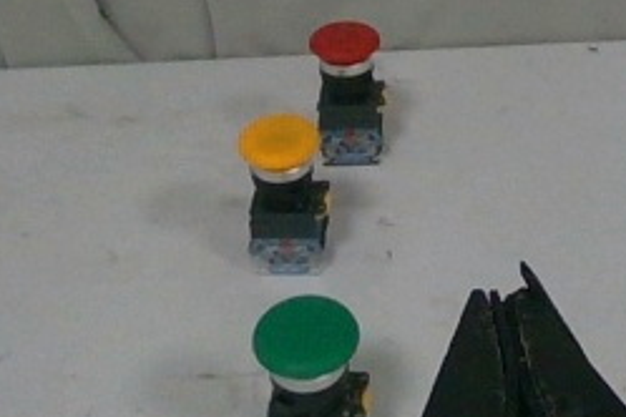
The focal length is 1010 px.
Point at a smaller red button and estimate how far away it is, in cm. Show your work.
Location: (343, 41)
Endpoints: (310, 43), (378, 43)
Span in the image = 378 - 310 = 68 px
True span ≈ 3.6 cm
Distance from the camera = focal length · true span / span in the image = 1010 · 3.6 / 68 = 53.5 cm
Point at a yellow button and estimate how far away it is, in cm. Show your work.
Location: (275, 141)
Endpoints: (240, 143), (318, 143)
Span in the image = 318 - 240 = 78 px
True span ≈ 3.5 cm
Distance from the camera = focal length · true span / span in the image = 1010 · 3.5 / 78 = 45.3 cm
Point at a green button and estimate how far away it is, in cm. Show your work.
Location: (305, 337)
Endpoints: (255, 336), (358, 336)
Span in the image = 358 - 255 = 103 px
True span ≈ 3.7 cm
Distance from the camera = focal length · true span / span in the image = 1010 · 3.7 / 103 = 36.3 cm
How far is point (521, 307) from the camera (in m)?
0.097
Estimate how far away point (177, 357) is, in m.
0.449
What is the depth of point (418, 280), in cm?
48.6
